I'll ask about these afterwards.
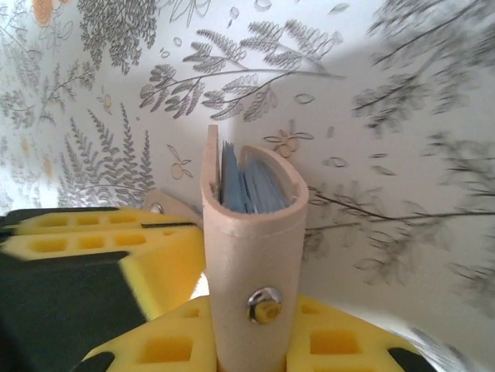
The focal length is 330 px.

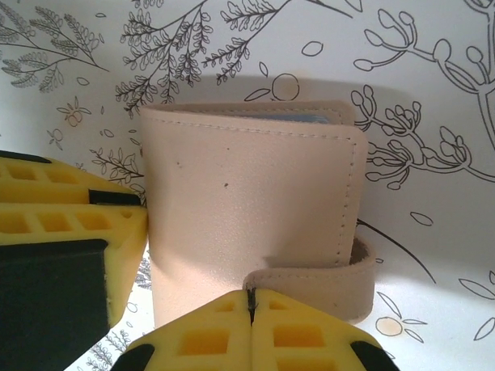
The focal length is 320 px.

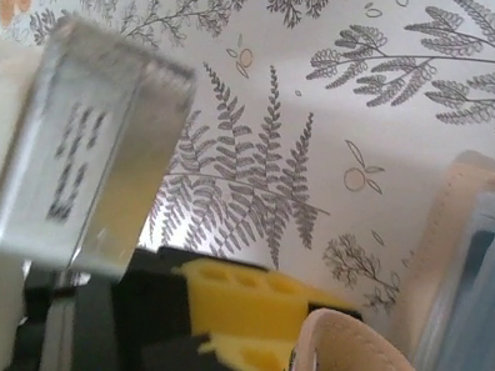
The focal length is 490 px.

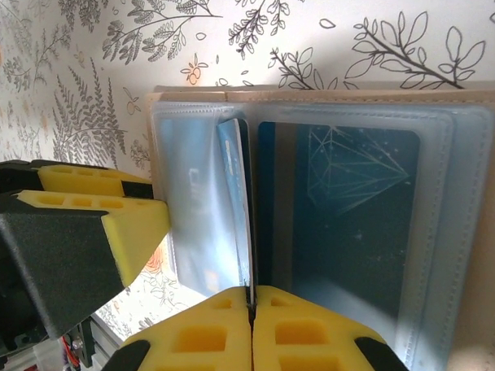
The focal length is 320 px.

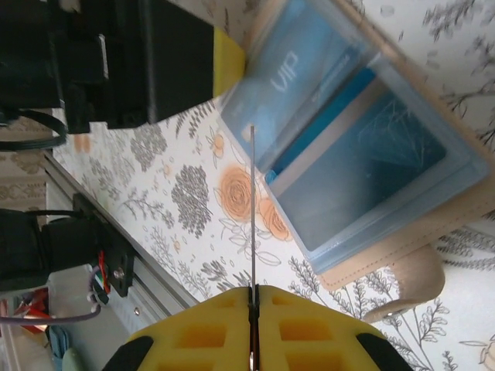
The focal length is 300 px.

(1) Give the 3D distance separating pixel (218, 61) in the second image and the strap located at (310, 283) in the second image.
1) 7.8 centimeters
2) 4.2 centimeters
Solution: 1
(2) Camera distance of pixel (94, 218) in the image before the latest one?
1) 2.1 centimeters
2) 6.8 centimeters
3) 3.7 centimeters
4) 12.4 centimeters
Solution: 4
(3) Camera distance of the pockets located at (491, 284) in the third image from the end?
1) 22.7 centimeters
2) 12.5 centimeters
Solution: 2
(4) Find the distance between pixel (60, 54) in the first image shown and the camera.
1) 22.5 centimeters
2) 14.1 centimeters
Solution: 1
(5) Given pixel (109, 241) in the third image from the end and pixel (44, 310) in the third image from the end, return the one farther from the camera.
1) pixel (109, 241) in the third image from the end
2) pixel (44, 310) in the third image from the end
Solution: 2
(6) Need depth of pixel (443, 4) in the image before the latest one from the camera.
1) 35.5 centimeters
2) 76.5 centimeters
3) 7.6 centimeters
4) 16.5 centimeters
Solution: 3
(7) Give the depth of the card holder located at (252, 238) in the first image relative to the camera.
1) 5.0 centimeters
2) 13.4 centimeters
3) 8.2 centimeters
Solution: 1
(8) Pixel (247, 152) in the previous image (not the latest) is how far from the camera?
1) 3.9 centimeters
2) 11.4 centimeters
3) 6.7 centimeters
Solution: 2
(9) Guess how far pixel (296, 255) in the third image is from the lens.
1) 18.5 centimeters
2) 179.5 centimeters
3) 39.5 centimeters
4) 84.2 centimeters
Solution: 1
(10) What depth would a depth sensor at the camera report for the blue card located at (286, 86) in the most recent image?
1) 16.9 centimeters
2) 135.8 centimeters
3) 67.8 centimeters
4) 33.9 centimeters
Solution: 1
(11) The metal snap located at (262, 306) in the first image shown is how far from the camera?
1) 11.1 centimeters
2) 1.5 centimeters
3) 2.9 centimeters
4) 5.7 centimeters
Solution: 4
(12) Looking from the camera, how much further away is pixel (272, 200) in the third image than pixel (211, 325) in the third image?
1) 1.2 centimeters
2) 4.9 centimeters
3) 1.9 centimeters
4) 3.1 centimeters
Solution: 2
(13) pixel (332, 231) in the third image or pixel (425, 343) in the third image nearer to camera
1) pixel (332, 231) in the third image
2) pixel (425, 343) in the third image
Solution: 2
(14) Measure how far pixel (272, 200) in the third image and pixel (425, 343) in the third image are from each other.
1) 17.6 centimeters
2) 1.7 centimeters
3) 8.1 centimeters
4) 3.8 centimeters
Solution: 3
